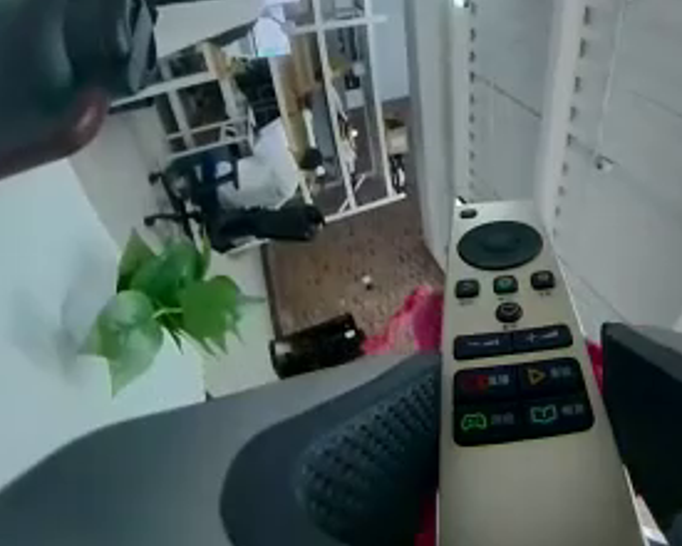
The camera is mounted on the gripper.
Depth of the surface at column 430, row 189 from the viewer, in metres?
4.57 m

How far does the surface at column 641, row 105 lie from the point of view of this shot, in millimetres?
1464 mm

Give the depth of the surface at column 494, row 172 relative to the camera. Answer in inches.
140 in

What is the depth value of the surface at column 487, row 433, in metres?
0.09 m

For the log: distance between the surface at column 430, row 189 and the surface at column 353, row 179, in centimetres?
116 cm

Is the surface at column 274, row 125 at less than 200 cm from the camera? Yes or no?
no

